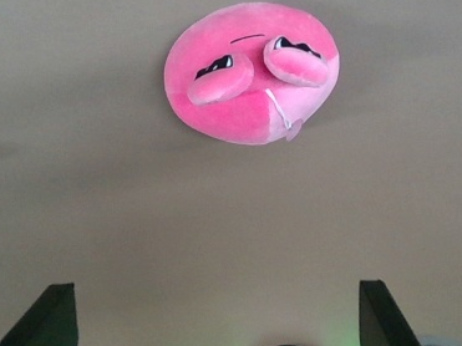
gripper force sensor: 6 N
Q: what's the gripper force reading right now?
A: 6 N
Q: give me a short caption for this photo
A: pink plush toy in view of a robot gripper
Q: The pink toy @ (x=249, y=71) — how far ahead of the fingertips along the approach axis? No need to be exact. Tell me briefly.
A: About 25cm, forward only.
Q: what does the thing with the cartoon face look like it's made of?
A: soft plush fabric
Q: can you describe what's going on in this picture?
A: a round pink plush toy with a cartoon face is lying on a plain grayish-beige surface. two dark gripper fingers poke in from the bottom corners, and they aren't holding the toy.
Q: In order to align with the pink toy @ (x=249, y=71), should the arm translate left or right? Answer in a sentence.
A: It's right for the pink toy @ (x=249, y=71).
